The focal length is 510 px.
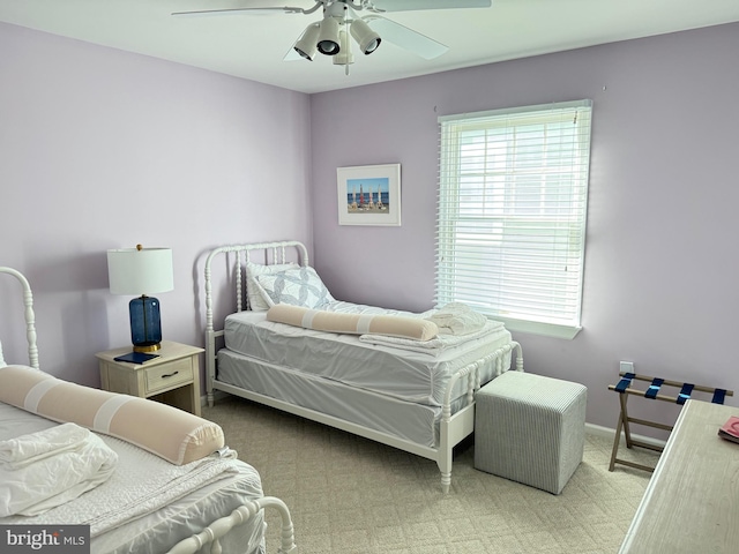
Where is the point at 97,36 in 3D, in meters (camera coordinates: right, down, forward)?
(-1.56, -1.38, 2.93)

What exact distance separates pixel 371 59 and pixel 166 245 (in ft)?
6.14

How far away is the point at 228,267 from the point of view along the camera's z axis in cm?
394

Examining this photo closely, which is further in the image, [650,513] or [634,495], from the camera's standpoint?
[634,495]

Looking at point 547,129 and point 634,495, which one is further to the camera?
point 547,129

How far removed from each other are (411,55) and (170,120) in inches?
66.1

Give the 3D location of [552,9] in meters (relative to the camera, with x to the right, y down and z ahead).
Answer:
(0.90, -1.32, 2.52)

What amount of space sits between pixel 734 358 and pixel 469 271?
5.41 ft

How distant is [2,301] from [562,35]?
11.3ft

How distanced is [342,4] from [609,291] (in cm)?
228

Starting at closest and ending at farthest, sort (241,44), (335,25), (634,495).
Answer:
(335,25), (634,495), (241,44)

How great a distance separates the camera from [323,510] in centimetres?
250

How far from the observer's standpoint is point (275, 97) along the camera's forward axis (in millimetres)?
4184

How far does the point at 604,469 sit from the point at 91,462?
260 centimetres

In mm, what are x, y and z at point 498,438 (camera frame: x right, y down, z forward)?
(693, 867, 2750)

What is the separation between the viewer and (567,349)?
11.0ft

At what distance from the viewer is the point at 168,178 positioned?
3.48m

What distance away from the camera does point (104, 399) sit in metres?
1.85

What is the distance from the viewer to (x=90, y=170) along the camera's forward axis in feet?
10.1

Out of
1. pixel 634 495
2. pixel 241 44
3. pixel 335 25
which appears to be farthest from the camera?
pixel 241 44

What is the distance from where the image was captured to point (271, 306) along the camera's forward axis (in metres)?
3.71

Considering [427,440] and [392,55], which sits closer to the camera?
[427,440]

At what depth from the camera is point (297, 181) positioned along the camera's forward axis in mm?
4438
